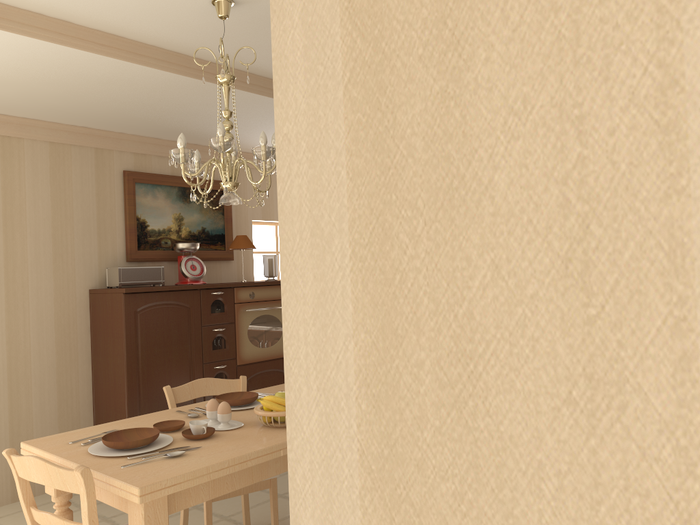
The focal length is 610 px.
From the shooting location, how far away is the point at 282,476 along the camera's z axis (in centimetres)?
419

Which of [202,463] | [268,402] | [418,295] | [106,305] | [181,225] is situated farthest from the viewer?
[181,225]

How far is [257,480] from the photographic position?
90.0 inches

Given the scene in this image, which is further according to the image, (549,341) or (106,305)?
(106,305)

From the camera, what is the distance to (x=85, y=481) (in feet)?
6.06

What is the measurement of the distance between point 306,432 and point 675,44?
0.24 meters

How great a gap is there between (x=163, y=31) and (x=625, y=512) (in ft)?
10.4

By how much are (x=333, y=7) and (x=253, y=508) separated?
3739mm

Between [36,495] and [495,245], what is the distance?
458cm

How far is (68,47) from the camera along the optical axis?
2.84 metres

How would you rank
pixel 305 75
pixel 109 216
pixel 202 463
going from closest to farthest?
pixel 305 75
pixel 202 463
pixel 109 216

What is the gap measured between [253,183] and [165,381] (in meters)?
2.22

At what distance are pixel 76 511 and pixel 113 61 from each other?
8.73ft

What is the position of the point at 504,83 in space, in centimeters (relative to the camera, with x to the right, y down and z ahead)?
(6, -7, 24)

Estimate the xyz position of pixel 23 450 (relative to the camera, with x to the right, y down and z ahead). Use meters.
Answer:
(-1.28, 0.74, 2.37)

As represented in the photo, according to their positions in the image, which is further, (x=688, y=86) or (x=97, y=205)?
(x=97, y=205)

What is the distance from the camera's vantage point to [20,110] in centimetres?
383

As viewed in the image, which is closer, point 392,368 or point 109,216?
point 392,368

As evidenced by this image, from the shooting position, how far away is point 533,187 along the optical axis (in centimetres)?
24

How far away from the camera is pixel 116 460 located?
209 centimetres

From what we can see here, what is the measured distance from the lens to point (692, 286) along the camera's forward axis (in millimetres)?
199

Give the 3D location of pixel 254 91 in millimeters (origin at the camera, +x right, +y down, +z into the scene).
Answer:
(-577, -1036, 3668)

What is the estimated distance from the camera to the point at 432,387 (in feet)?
0.88
